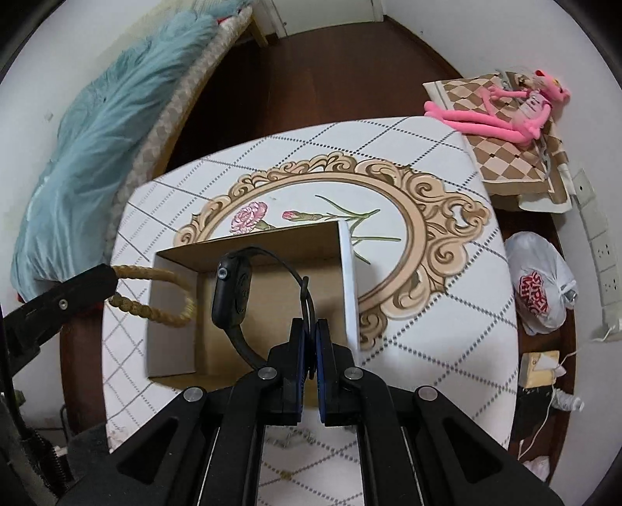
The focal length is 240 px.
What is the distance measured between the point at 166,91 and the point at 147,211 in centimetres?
44.2

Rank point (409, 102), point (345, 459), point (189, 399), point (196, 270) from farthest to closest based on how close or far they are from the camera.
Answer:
1. point (409, 102)
2. point (196, 270)
3. point (345, 459)
4. point (189, 399)

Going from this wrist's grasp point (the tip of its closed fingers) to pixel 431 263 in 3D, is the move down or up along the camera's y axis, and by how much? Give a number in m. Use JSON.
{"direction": "up", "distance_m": 0.038}

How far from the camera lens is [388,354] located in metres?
0.185

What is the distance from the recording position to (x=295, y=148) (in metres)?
0.275

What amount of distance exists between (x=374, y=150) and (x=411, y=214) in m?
0.090

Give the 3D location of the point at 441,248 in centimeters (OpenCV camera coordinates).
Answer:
(12.2, -1.5, 19.7)

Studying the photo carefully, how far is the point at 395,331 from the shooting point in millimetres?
189

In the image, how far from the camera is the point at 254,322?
0.722 ft

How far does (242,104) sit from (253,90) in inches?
5.17

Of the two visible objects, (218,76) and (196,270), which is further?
(218,76)

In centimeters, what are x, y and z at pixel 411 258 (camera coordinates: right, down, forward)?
(9.1, -0.6, 20.2)

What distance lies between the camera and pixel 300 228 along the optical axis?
6.49 inches

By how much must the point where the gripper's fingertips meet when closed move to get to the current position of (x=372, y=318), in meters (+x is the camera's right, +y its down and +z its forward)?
(0.053, 0.010, 0.068)

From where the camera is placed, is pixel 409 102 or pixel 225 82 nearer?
pixel 409 102

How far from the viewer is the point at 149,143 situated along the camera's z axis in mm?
431

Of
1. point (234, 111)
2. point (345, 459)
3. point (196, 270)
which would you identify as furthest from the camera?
point (234, 111)

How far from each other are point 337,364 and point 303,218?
0.580 ft

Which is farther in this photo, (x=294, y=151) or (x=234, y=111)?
(x=234, y=111)

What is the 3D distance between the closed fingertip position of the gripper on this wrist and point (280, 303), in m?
0.095

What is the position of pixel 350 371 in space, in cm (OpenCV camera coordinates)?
(1.5, 3.9, 8.0)

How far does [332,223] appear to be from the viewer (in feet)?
0.521

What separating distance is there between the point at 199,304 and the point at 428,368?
9.19 inches

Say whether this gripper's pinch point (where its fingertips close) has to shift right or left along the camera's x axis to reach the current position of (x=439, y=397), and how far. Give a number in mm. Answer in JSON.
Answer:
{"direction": "right", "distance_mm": 42}

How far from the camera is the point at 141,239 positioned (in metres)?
0.311

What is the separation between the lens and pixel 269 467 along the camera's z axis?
0.573 feet

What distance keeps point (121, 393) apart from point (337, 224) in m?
0.390
